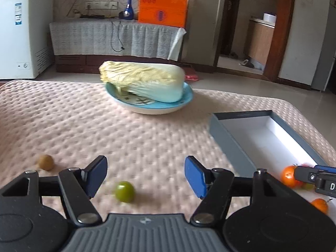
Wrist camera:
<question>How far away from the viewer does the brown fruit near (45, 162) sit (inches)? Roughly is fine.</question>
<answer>10 in.</answer>
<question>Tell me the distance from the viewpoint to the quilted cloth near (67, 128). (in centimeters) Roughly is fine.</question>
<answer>34 cm.</answer>
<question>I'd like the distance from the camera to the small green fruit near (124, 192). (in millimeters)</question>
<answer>216 mm.</answer>
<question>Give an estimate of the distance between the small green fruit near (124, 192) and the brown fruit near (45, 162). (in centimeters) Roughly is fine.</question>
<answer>12 cm.</answer>
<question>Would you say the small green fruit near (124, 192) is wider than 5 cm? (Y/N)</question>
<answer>N.</answer>
